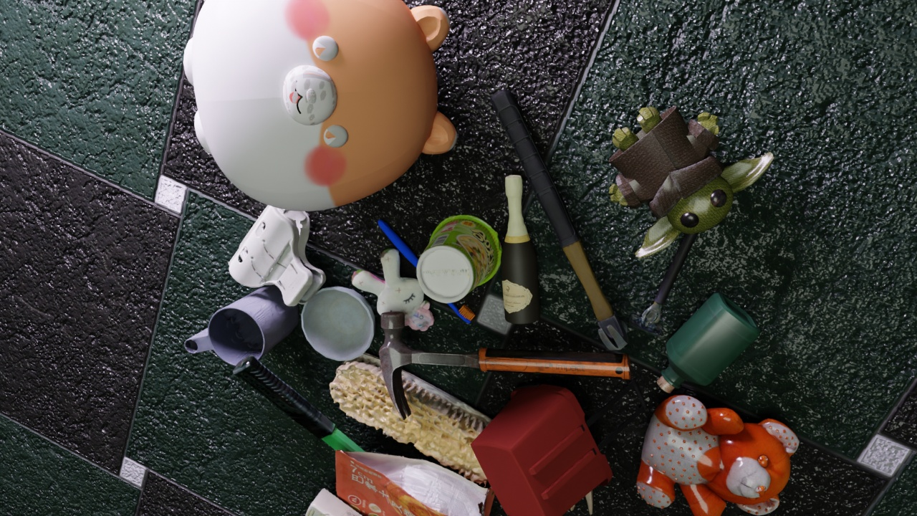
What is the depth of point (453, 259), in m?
0.761
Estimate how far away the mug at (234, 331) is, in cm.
91.3
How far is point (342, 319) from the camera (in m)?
0.891
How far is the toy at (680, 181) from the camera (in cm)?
73.3
